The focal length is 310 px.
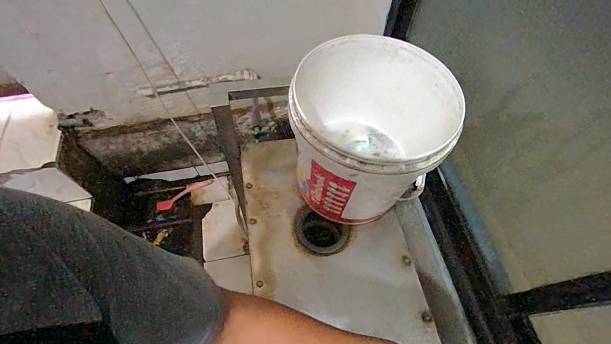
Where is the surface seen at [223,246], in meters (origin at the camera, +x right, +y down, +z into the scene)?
(-0.379, 0.343, 1.401)

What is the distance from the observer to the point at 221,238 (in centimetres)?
141.5

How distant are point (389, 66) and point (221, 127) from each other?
79.2 centimetres

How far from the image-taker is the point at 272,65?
1.17 meters

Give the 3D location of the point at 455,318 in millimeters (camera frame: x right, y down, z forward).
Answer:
(336, 327, 691)

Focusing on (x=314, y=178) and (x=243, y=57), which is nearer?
(x=314, y=178)

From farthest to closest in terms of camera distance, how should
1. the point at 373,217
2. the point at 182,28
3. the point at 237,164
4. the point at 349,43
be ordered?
1. the point at 237,164
2. the point at 182,28
3. the point at 373,217
4. the point at 349,43

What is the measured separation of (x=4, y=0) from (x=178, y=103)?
1.655 ft

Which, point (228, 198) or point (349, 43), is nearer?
point (349, 43)

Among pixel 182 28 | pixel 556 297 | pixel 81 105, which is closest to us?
pixel 556 297

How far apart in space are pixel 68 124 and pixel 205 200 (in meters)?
0.66

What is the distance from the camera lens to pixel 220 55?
1029 millimetres

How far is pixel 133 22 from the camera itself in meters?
0.85

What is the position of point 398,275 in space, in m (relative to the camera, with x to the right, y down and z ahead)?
(0.207, 0.230, 0.685)

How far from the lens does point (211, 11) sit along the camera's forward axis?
878mm

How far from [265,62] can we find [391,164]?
0.80 metres

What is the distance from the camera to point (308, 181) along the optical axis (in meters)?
0.65

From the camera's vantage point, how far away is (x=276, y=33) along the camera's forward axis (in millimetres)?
1032

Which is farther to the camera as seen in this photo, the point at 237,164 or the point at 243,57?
the point at 237,164

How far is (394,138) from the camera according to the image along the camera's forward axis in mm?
794

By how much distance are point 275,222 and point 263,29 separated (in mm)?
636

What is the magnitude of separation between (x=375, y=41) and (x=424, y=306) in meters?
0.56

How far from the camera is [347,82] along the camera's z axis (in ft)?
2.31
